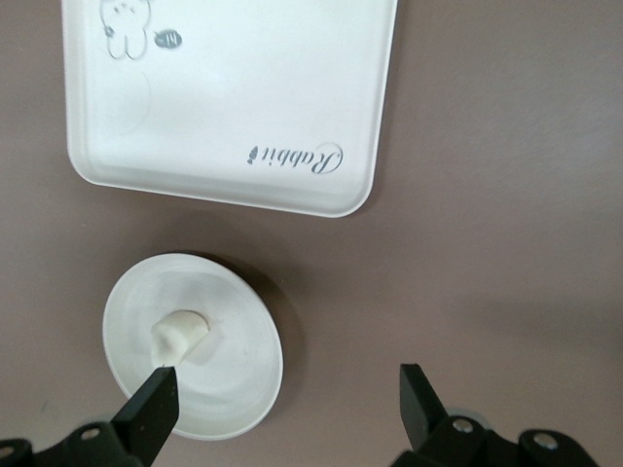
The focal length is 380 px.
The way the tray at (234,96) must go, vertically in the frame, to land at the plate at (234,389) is down.
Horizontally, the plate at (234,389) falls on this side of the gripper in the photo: left
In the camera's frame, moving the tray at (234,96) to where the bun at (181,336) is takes 6cm to the left, 22cm down and 3cm forward.
